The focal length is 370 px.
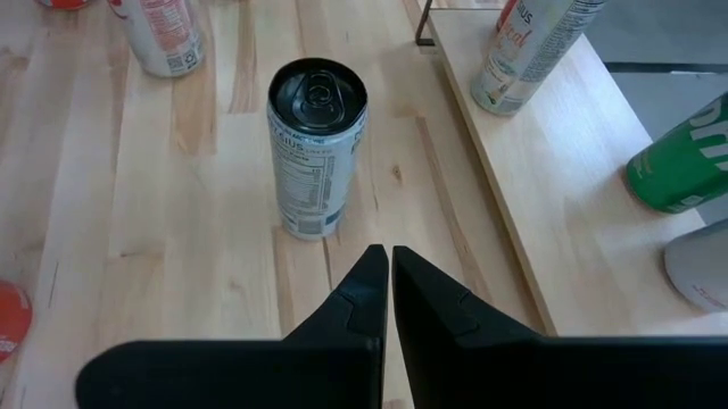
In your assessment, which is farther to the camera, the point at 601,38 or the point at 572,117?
the point at 601,38

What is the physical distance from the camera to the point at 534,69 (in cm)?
31.3

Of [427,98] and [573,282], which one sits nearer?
[573,282]

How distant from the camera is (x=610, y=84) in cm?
41.6

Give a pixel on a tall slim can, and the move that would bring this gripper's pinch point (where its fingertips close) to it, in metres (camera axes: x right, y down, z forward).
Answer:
[316,149], offset (-0.036, -0.047, 0.094)

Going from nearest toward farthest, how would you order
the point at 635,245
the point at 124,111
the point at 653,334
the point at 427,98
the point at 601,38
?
the point at 653,334 → the point at 635,245 → the point at 124,111 → the point at 427,98 → the point at 601,38

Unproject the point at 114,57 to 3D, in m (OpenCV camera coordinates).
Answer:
(-0.263, -0.153, 0.386)

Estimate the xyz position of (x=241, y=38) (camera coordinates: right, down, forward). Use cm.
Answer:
(-14.0, -19.0, 42.7)

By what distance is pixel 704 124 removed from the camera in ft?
0.918

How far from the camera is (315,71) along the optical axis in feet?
0.689

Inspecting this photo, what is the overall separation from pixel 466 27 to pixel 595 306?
1.044ft

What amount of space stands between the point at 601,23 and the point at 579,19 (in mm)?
2234

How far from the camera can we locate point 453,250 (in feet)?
1.131

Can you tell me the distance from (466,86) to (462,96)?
1.3 centimetres

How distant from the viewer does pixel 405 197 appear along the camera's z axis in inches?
14.31

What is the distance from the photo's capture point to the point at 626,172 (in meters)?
0.354

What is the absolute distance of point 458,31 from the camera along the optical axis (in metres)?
0.418

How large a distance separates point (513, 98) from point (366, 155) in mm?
150
